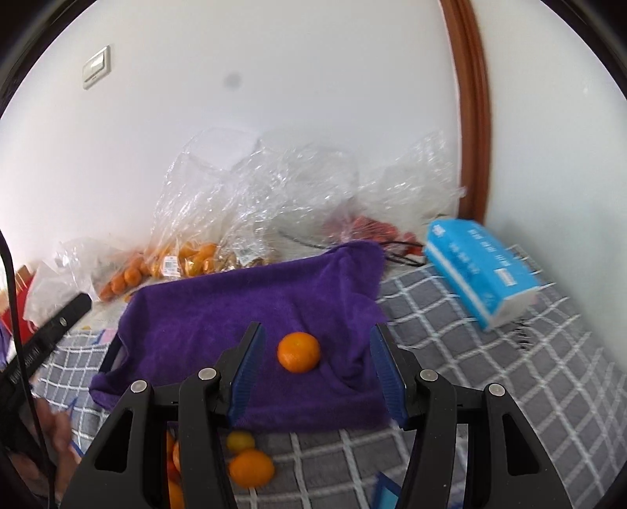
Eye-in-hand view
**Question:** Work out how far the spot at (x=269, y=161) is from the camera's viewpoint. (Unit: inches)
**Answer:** about 15 in

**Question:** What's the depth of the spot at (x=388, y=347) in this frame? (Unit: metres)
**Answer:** about 0.09 m

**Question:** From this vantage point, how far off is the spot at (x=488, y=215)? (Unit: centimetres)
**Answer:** about 45 cm

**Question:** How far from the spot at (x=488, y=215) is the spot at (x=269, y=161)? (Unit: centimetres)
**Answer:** about 49 cm

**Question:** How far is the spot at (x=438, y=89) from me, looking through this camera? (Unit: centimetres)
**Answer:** about 36 cm

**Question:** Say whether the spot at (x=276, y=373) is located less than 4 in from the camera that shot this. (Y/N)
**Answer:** N

